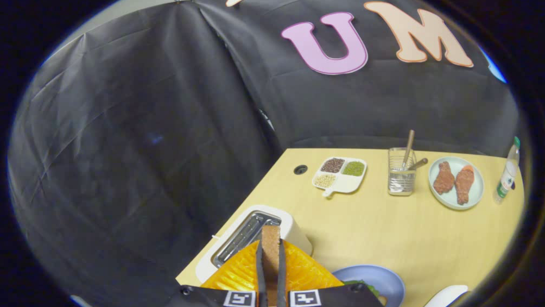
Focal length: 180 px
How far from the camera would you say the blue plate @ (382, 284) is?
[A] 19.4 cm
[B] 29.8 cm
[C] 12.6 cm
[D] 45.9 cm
[A] 19.4 cm
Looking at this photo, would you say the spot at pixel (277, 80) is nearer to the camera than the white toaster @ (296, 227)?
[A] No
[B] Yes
[A] No
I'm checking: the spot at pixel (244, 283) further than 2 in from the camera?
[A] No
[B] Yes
[B] Yes
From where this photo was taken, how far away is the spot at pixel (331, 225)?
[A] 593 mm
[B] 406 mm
[B] 406 mm
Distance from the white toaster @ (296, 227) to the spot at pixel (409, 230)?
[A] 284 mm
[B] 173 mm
[A] 284 mm
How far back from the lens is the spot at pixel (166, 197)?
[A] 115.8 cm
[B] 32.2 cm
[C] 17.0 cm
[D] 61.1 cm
[D] 61.1 cm
